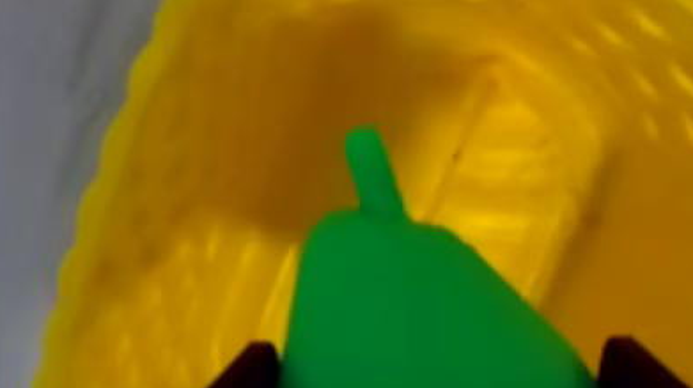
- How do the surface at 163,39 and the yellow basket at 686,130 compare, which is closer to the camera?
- The surface at 163,39 sits closer.
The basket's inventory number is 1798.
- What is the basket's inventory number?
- 1798
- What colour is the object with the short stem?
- Green
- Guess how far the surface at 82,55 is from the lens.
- It's roughly 254 mm from the lens.
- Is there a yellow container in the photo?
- Yes, there is.
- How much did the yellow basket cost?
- The photo can't tell me that.
